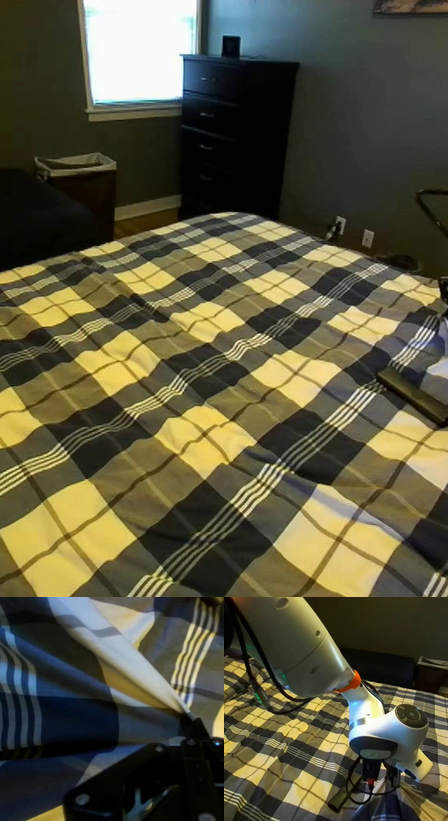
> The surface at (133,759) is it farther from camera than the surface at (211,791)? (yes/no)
Yes
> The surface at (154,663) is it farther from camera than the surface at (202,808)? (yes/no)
Yes
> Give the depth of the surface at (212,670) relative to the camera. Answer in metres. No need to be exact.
0.28 metres
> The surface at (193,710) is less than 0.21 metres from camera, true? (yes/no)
No
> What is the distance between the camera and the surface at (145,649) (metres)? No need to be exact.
0.26 metres
